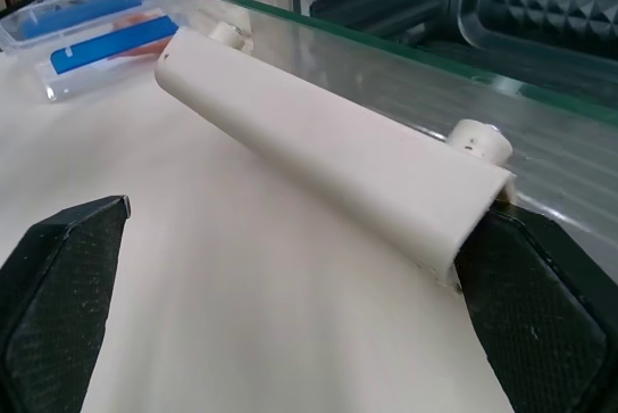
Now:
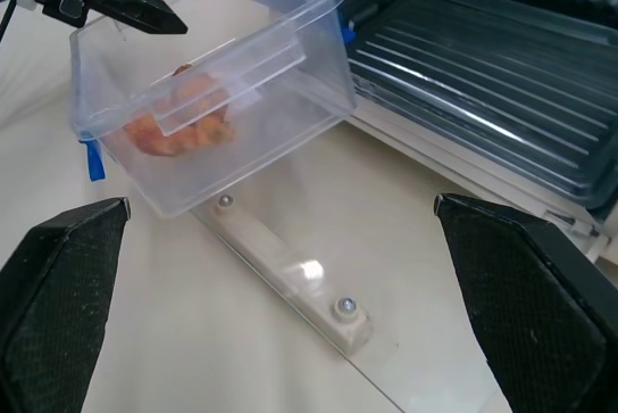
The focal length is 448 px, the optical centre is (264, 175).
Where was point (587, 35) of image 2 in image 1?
out of view
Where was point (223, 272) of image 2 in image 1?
[155, 395]
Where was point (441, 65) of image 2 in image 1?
hidden
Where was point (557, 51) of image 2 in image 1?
out of view
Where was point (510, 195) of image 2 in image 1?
hidden
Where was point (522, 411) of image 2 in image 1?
on the gripper
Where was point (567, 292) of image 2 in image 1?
on the gripper
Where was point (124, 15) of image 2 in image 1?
moved
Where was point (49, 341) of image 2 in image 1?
on the gripper
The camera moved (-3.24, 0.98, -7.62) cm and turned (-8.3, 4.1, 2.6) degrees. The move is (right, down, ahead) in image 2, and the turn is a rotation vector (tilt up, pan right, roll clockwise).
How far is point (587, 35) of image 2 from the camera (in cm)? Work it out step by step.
Match in image 1: out of view, so can't triangulate
Depth ≈ 34.7 cm
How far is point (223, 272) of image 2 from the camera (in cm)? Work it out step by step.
Match in image 1: (155, 395)
Lens distortion: small
With the camera's turn undone = (155, 395) rotated by (8.3, -4.1, -2.6) degrees = (136, 328)
Shift in x = 136 - 223 = -87 px
Pixels from centre = 136 - 264 = -128 px
Depth = (focal length × move right - pixels from centre × move ahead) / shift = (448 × (-3.24) - (-128) × (-7.62)) / (-87) = (-1451.52 - 975.36) / (-87) = -2426.88 / (-87) = 27.9 cm
